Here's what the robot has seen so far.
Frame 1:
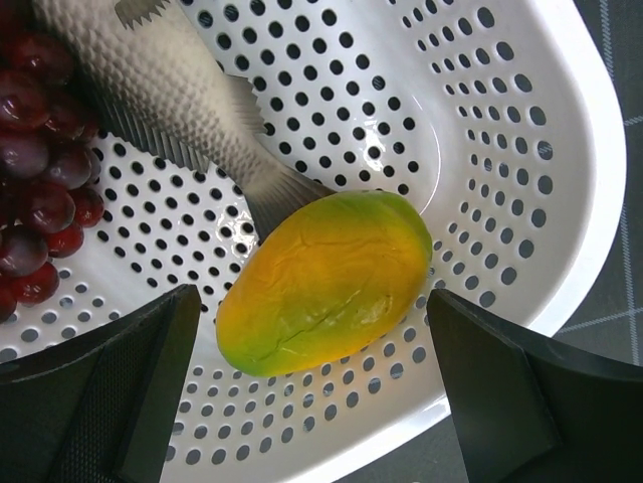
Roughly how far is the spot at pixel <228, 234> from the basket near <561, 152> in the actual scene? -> 156 mm.
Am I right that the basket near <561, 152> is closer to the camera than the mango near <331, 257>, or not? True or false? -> True.
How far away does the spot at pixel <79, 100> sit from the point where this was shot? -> 165 mm.
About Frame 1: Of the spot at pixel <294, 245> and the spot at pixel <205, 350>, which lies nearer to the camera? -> The spot at pixel <294, 245>.
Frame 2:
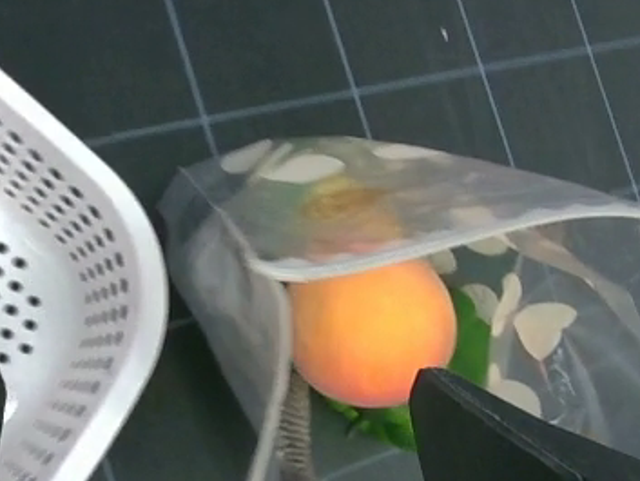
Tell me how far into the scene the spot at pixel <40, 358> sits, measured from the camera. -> 339 mm.
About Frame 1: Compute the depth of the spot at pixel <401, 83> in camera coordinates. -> 181 mm.
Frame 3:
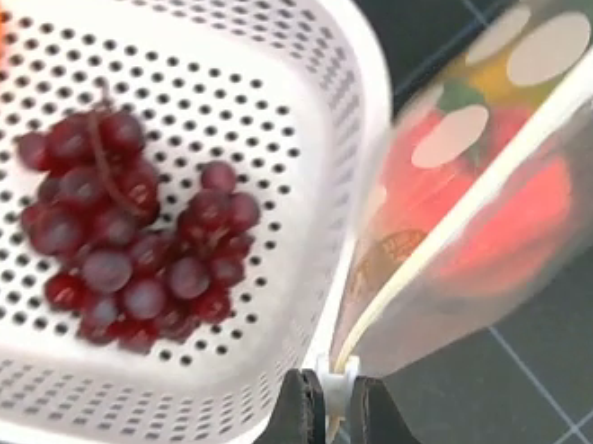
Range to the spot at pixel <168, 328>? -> 363 mm.
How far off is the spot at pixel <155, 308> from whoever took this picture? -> 348 mm.
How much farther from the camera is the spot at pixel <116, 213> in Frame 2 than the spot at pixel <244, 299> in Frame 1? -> 128 mm.
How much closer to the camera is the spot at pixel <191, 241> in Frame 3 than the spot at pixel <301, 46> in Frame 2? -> 84 mm.
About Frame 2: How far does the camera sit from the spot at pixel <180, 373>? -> 374 mm.
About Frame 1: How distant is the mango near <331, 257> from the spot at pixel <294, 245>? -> 16 mm.
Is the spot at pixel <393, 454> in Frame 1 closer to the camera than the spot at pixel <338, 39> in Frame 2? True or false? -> True.
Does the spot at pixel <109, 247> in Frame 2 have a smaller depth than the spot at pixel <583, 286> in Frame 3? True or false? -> True.
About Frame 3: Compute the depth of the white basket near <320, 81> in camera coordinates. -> 387 mm.
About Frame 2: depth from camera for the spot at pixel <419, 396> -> 153 mm.
